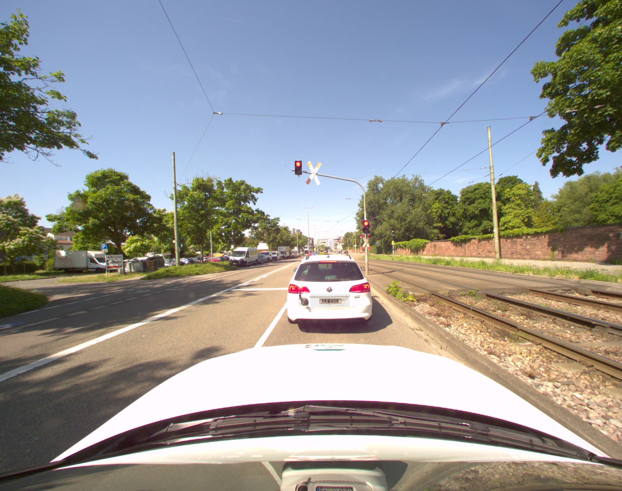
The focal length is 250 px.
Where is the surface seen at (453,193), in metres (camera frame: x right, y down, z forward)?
(44.39, -15.93, 75.23)

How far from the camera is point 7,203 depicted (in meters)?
30.1

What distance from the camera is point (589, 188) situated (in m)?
56.1

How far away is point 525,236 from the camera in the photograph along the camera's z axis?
1736cm

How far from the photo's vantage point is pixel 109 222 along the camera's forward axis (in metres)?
25.8

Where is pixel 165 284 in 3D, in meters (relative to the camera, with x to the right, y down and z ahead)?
(-8.45, 2.23, 14.84)

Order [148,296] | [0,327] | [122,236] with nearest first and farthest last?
[0,327], [148,296], [122,236]

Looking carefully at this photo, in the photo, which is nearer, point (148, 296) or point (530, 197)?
point (148, 296)

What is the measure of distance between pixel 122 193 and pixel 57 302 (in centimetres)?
1486

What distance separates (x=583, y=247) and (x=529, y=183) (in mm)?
85167

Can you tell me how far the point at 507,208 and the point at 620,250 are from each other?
71805 mm

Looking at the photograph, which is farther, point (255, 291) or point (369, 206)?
point (369, 206)

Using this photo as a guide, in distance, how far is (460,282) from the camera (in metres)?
8.98

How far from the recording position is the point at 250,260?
32.7 meters

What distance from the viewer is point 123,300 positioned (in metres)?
9.45

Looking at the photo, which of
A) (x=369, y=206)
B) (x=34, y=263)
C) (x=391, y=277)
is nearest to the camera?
(x=391, y=277)

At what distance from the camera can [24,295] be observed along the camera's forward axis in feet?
32.1

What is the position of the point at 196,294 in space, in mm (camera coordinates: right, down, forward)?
(-4305, 1847, 9553)

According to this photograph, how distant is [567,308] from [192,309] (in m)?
9.38

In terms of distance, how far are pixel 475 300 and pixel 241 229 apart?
31.7 metres

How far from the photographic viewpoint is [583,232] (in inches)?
524

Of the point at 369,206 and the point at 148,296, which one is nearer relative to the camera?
the point at 148,296

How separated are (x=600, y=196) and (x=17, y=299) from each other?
8296 cm
